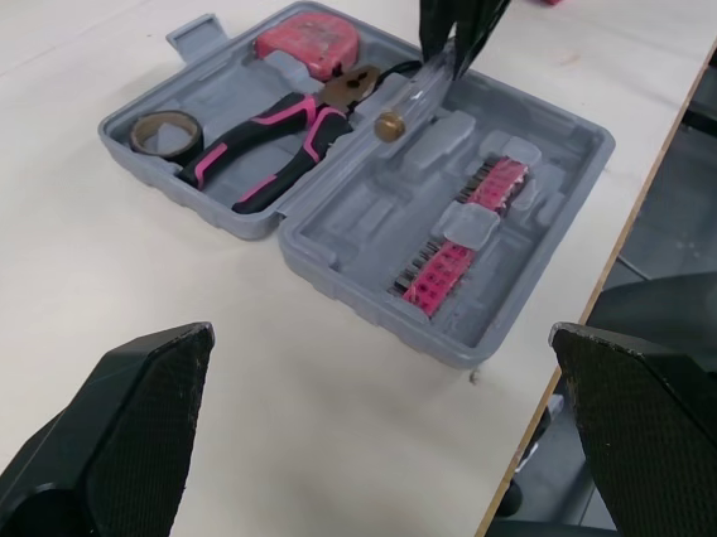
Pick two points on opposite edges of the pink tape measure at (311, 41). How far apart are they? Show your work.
Actual span ≈ 6.5 cm
Endpoints: (272, 27), (356, 58)
Span in the image = √((356 - 272)² + (58 - 27)²) = 90 px
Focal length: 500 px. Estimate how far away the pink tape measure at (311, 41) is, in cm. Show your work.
Distance from the camera = focal length × actual span / span in the image = 500 × 6.5 / 90 = 36.1 cm
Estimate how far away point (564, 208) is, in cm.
27.6
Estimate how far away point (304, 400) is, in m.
0.219
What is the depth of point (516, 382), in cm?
23.2
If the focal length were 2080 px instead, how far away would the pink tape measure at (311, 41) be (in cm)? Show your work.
Distance from the camera = focal length × actual span / span in the image = 2080 × 6.5 / 90 = 150.2 cm
